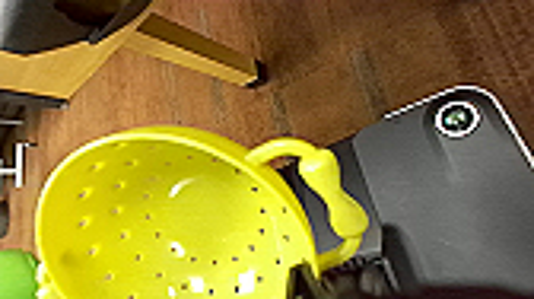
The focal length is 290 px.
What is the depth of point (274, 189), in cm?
14.7
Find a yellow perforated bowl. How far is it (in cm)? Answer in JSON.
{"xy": [160, 224], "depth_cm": 17.0}
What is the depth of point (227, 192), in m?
0.167
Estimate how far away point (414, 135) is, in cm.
47.9
